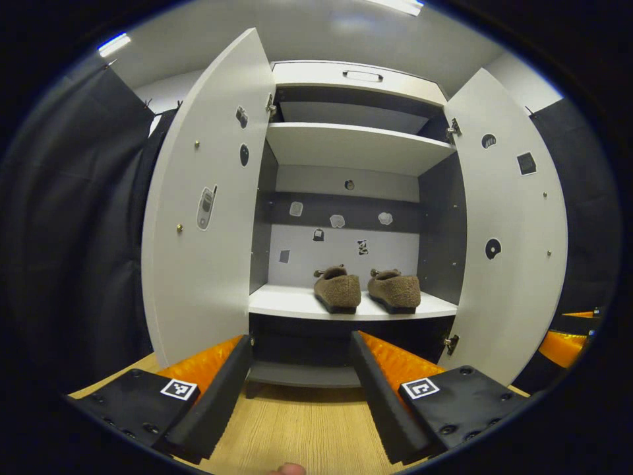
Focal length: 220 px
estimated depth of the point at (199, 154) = 175 millimetres
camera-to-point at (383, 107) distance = 504 millimetres
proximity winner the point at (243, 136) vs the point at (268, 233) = the point at (243, 136)
